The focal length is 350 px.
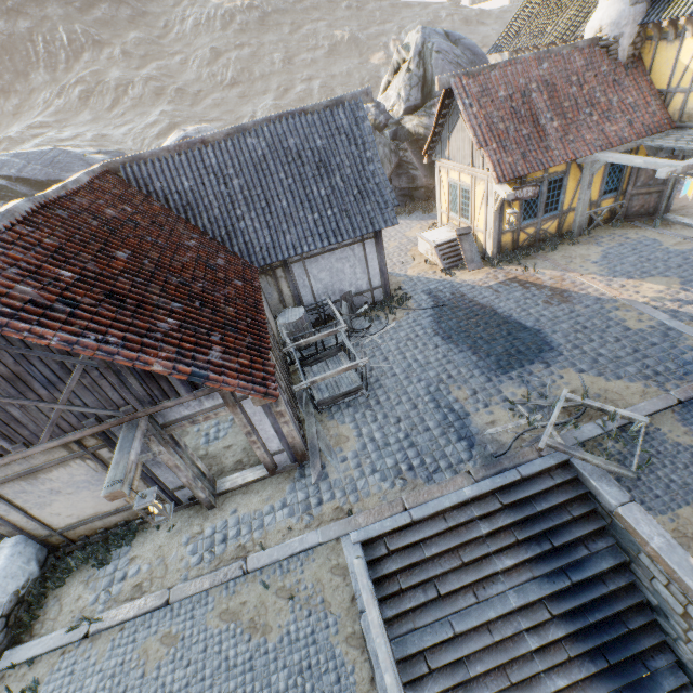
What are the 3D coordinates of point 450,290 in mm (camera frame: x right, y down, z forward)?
(3656, -1951, 12125)

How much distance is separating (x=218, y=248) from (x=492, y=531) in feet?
29.4

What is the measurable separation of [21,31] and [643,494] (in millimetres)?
102207

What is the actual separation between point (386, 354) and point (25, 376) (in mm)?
7797

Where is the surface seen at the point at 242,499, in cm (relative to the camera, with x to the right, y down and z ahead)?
(-226, 331, 750)

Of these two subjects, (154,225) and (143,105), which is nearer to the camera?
(154,225)

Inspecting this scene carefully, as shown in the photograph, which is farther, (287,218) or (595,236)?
(595,236)

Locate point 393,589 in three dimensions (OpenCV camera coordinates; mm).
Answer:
(832, 4292, 6117)

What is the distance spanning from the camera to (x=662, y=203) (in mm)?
12617

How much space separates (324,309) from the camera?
11.6m

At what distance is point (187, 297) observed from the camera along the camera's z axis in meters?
6.28

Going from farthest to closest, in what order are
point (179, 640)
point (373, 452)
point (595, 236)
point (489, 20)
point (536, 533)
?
point (489, 20), point (595, 236), point (373, 452), point (536, 533), point (179, 640)

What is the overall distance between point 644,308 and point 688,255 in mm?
3491

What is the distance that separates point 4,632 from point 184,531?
10.3 ft

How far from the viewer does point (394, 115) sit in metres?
18.3

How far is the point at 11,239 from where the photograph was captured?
4941 mm

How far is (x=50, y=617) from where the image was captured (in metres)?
6.42

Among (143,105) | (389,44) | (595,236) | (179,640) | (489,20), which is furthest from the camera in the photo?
(489,20)

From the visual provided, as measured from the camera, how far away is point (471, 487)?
6.65 metres

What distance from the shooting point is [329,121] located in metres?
10.0

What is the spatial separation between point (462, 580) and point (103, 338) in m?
6.92

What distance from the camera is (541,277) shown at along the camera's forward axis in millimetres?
11602
